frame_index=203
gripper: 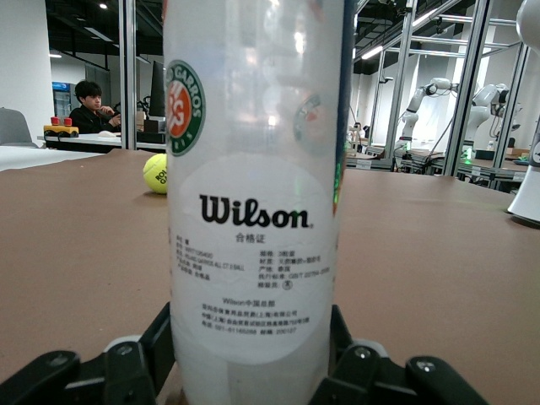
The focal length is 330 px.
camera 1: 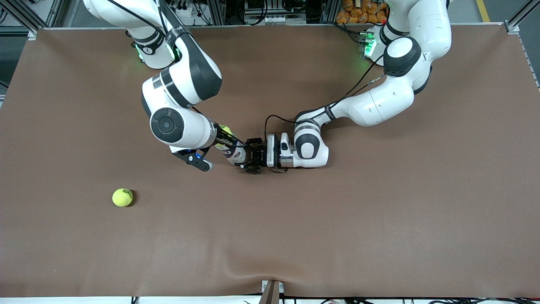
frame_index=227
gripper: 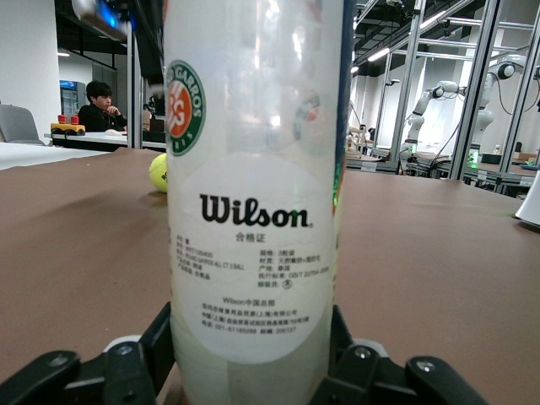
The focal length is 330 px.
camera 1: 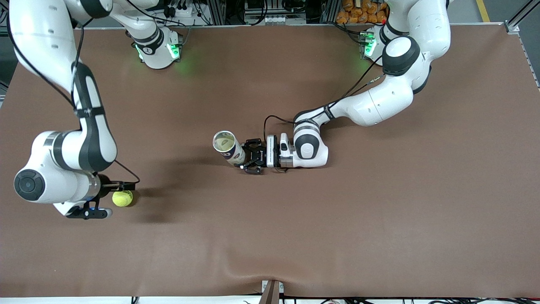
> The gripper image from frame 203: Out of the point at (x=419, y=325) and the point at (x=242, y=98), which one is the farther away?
The point at (x=419, y=325).
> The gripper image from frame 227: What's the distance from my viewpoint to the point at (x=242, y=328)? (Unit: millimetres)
103 millimeters.
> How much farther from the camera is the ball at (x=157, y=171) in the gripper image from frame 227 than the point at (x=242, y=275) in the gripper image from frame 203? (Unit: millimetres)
429 millimeters.
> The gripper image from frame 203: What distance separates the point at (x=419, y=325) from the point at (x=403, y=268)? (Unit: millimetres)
105 millimeters.
